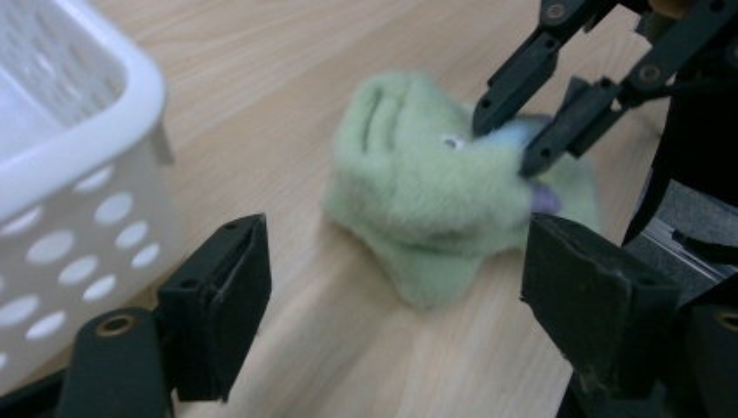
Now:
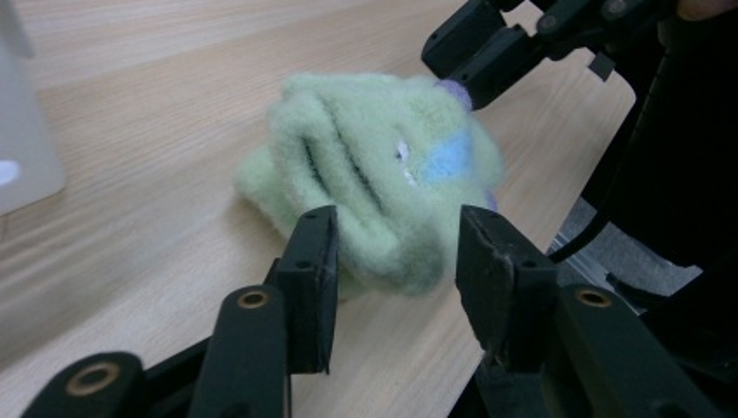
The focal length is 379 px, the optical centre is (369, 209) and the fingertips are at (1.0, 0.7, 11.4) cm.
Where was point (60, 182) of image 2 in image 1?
[183, 248]
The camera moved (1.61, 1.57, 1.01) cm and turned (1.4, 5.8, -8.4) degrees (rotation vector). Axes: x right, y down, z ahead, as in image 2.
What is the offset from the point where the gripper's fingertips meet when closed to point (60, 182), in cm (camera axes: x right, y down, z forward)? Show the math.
Match in image 1: (183, 248)
Lens distortion: small
Corrected for the turn = (183, 248) rotated by (-1.4, -5.8, 8.4) degrees = (128, 228)
Parallax in x = 128 - 60 = 68 px
Pixels from centre = 128 - 369 = -241 px
Depth = (focal length * move right - pixels from centre * move ahead) / parallax = (379 * 1.61 - (-241) * 1.01) / 68 = (610.19 - (-243.41)) / 68 = 853.6 / 68 = 12.6 cm
Right of the camera = (x - centre x) * depth / focal length = (60 - 369) * 12.6 / 379 = -10.3 cm
Down from the camera = (y - centre y) * depth / focal length = (182 - 209) * 12.6 / 379 = -0.9 cm
Offset = (right, down, depth) - fingertips = (-10.3, -0.9, 12.6) - (1.0, 0.7, 11.4) = (-11.3, -1.6, 1.2) cm
If I closed now, would that point be between the fingertips? no
